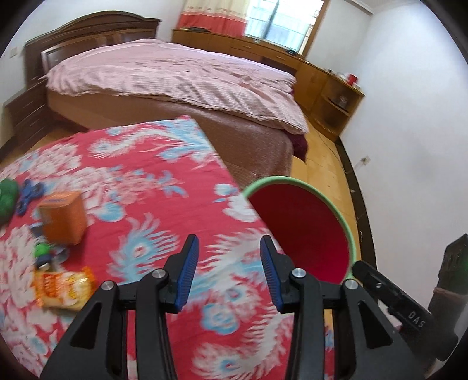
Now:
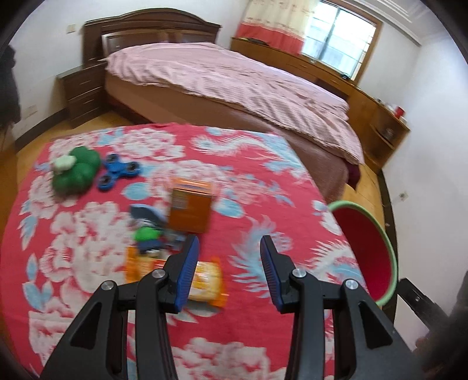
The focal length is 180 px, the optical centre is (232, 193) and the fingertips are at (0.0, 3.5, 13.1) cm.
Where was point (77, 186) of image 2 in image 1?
[3, 216]
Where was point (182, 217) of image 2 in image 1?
[53, 231]
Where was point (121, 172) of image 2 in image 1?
[30, 196]
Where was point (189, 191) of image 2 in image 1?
[48, 206]
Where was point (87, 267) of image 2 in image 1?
[16, 286]
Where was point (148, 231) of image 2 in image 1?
[41, 247]
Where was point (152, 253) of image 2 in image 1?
[44, 268]
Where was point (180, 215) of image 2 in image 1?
[51, 230]
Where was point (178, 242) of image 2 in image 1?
[62, 255]
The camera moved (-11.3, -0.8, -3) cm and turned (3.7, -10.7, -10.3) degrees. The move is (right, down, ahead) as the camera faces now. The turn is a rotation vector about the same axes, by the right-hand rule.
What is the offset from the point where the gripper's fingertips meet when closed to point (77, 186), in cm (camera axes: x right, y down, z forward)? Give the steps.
Match in image 1: (3, 216)
Lens distortion: too large to triangulate
Depth by eye ≈ 17.7 cm
Right of the camera ≈ -21.1 cm
Down from the camera ≈ -1.0 cm
From the fingertips = (right, down, depth) - fingertips = (-21.1, -1.0, 17.7) - (0.0, 3.5, 13.1) = (-21.1, -4.5, 4.6) cm
Between the fingers? no
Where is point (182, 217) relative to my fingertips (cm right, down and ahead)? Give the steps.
Match in image 1: (53, 231)
Lens distortion: too large to triangulate
Depth by eye ≈ 16.7 cm
Right of the camera ≈ -4.8 cm
Down from the camera ≈ 2.3 cm
From the fingertips = (right, down, depth) - fingertips = (-4.8, 2.3, 16.7) - (0.0, 3.5, 13.1) = (-4.8, -1.2, 3.6) cm
Between the fingers? no
